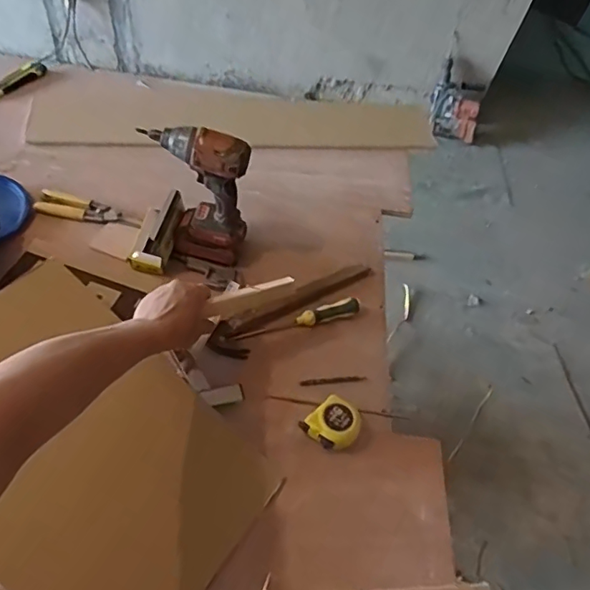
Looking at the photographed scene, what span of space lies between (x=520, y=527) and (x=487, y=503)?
3.95 inches

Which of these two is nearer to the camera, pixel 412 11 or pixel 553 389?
pixel 553 389

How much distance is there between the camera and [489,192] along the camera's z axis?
219.8 centimetres

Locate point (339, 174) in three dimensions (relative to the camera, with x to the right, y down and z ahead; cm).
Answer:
(9.4, -25.5, 106.3)

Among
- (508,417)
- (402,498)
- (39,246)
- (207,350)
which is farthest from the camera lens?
(508,417)

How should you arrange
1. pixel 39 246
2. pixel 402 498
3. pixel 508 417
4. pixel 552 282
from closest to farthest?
pixel 402 498 → pixel 39 246 → pixel 508 417 → pixel 552 282

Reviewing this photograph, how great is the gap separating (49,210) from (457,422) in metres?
1.262

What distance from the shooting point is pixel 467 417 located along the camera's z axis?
156.4 centimetres

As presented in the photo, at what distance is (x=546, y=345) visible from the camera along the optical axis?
5.787 ft

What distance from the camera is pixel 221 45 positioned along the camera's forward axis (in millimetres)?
2252

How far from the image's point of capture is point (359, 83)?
232.1 cm

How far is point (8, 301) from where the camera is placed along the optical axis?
25.66 inches

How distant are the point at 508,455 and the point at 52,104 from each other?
1.560m

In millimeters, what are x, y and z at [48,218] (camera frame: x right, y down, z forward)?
(-436, -134, 867)

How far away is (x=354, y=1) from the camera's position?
2.062 meters

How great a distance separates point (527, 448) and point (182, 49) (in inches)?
83.63

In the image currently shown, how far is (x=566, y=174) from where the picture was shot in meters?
2.323

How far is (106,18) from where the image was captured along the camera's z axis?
6.936 feet

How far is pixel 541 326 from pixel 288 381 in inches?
54.12

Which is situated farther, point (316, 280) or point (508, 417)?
point (508, 417)

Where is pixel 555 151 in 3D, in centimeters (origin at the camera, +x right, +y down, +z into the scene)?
(121.3, -66.9, 238.7)

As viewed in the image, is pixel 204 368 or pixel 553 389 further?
pixel 553 389

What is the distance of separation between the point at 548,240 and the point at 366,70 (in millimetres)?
1077
